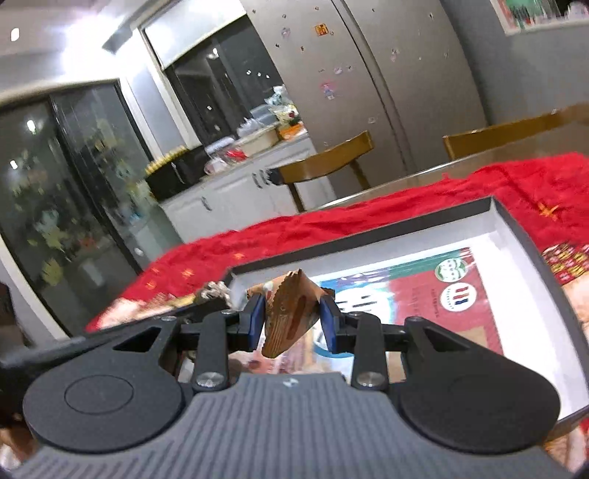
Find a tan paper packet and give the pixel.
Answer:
[291, 313]

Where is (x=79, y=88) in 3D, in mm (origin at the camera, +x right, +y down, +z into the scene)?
(-1745, -1186, 1496)

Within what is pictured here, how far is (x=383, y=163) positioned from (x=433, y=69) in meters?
0.549

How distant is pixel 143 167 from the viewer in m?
2.144

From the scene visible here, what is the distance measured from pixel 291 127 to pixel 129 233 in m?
1.454

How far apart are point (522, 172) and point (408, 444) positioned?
37.3 centimetres

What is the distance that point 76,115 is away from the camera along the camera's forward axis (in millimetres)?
1498

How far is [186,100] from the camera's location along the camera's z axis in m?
2.105

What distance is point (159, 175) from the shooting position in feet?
6.400

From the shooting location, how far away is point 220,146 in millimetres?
2078

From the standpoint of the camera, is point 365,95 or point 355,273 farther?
point 365,95

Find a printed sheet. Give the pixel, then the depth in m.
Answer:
[442,295], 0.194 m

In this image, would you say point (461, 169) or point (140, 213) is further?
point (140, 213)

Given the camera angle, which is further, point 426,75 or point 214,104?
point 214,104

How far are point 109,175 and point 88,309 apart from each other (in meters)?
1.035

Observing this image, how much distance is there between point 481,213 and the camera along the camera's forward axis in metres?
0.219

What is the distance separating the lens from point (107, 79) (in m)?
1.745

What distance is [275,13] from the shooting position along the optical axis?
3.262 feet

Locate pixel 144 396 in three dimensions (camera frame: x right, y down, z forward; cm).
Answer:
(-3.1, 3.5, 4.5)
